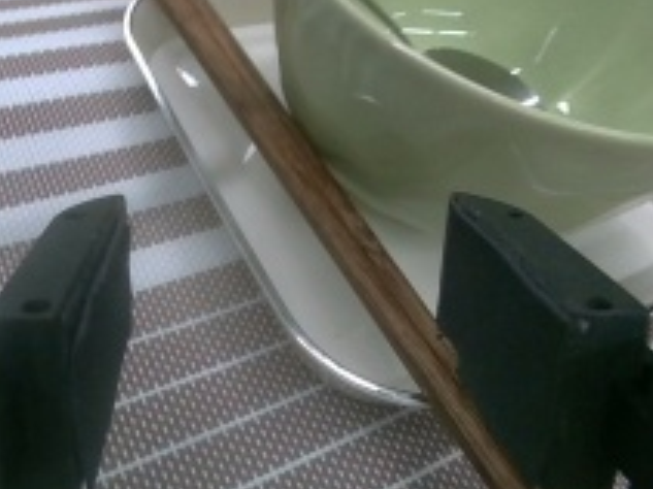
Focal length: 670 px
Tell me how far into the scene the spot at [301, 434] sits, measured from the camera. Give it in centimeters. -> 14.6 centimeters
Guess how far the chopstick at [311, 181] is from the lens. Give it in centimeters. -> 16.0 centimeters
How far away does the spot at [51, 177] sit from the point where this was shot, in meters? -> 0.166 meters
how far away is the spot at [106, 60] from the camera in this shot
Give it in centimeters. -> 19.7 centimeters
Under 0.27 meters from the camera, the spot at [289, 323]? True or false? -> true
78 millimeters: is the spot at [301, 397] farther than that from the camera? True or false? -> true
